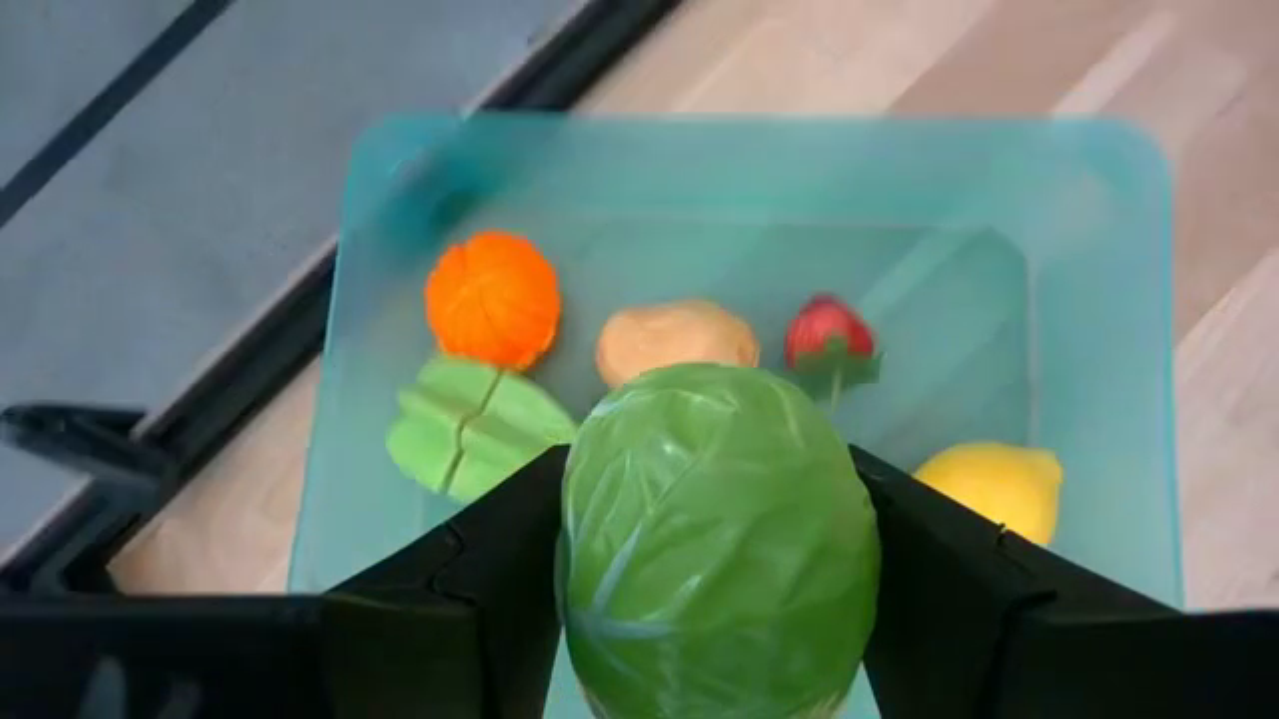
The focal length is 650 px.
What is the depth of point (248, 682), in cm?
3.6
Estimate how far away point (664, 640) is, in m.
0.070
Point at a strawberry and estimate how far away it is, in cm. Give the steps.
Pixel: (832, 358)
Edge pixels: (799, 310), (857, 382)
Size in pixels = √((857 − 799)² + (382 − 310)²) = 92 px
True size ≈ 3.4 cm
Distance = focal length × true size / size in pixels = 650 × 3.4 / 92 = 24.0 cm
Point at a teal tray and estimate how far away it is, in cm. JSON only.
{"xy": [980, 226], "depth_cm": 25.3}
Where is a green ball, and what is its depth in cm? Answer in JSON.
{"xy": [716, 580], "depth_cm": 7.0}
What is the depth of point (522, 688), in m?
0.072
